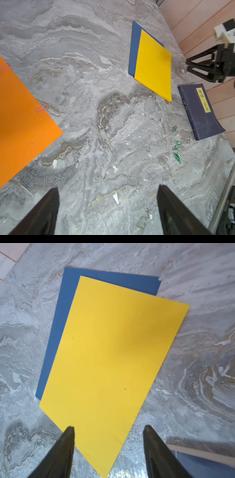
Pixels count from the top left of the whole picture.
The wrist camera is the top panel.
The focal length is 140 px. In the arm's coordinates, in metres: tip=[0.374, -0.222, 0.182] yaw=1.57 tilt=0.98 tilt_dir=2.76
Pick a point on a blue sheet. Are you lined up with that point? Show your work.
Blue sheet: pixel (135, 47)
Spot straight below the gripper: (60, 183)
Error right in the image ≈ 0.179 m
Error up in the image ≈ 0.352 m
Image right, in the arm's axes = (cos(yaw), sin(yaw)) = (cos(1.57), sin(1.57)) = (0.001, 1.000)
Image up, in the arm's axes = (-sin(yaw), cos(yaw)) = (-1.000, 0.001)
Move = error right × image right + error up × image up = 0.179 × (0.001, 1.000) + 0.352 × (-1.000, 0.001) = (-0.352, 0.179) m
Goal = tip + move = (0.374, -0.222) + (-0.352, 0.179) = (0.022, -0.043) m
Distance to move = √((-0.352)² + 0.179²) = 0.395 m
Lined up (within 0.02 m)? 0.395 ≥ 0.02, so no
